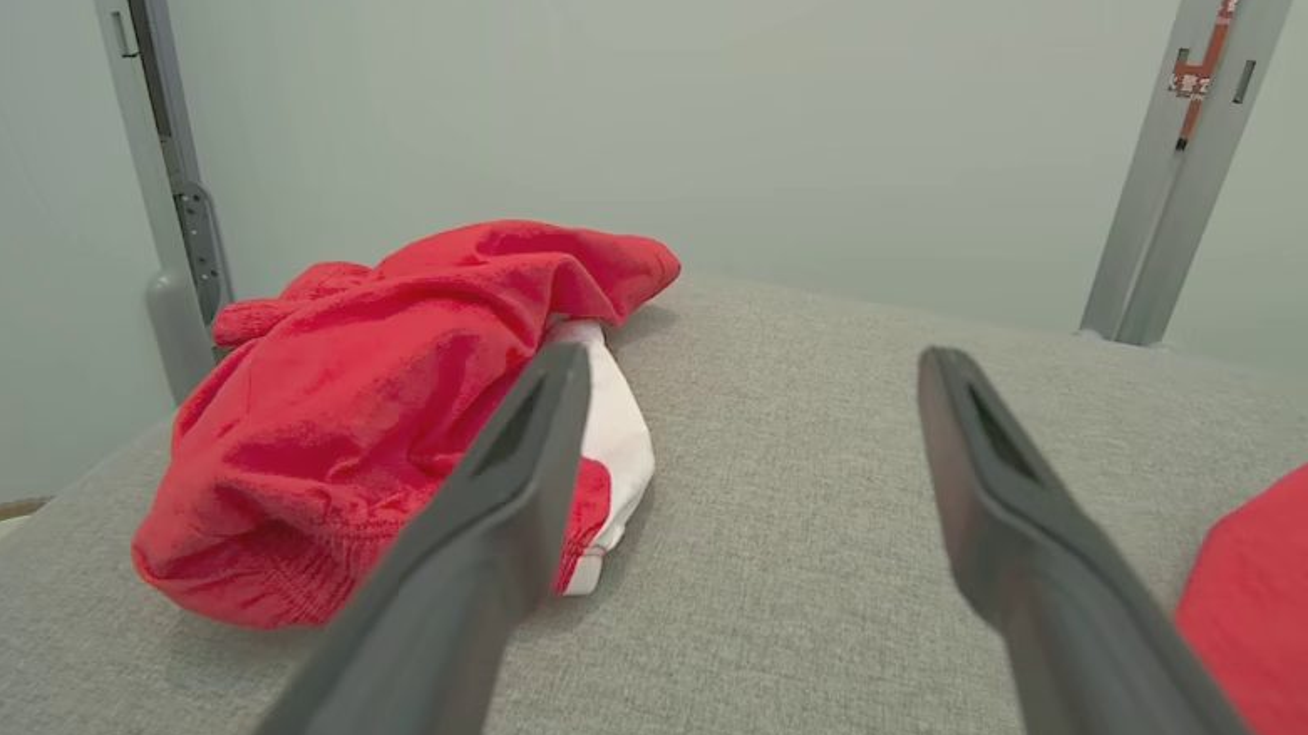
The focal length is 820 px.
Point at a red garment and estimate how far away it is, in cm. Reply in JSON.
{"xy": [329, 424], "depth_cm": 23.2}
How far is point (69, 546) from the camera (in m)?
0.291
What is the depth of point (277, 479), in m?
0.213
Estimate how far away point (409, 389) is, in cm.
25.7
